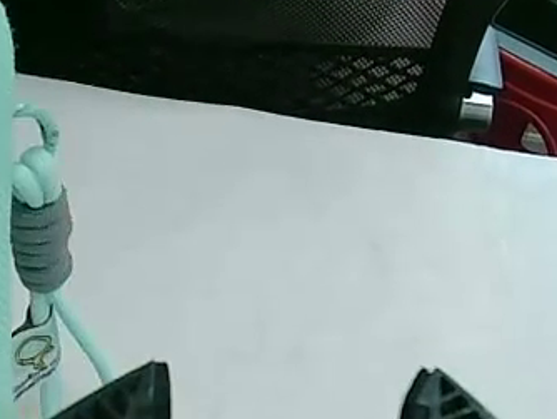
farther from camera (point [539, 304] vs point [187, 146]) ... Point [187, 146].
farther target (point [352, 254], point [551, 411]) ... Point [352, 254].
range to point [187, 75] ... 662 mm.
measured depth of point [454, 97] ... 670 mm.
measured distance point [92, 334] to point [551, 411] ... 192 mm.
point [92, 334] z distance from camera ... 321 mm.
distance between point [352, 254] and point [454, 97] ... 335 mm.
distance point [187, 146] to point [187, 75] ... 244 mm.
